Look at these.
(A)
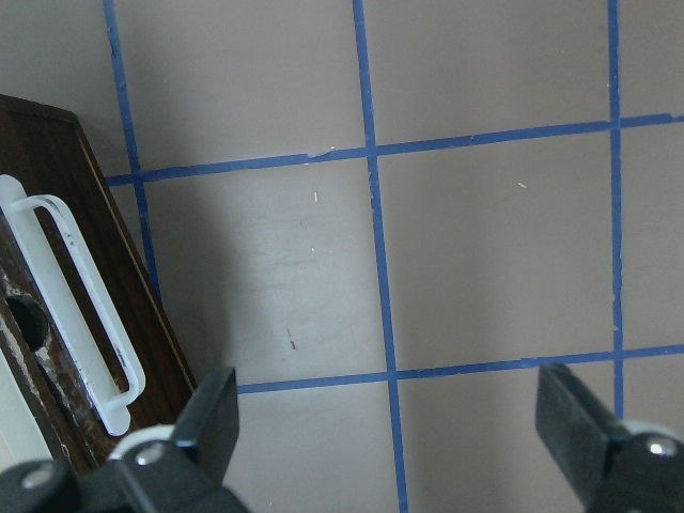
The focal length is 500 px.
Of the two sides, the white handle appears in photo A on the left.
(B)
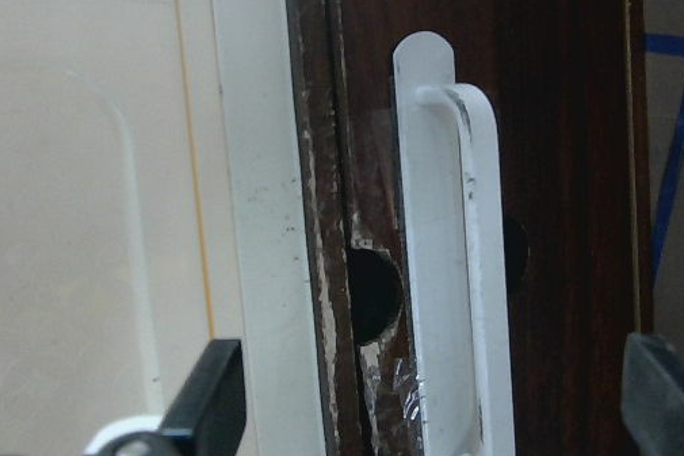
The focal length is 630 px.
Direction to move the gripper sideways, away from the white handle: left.
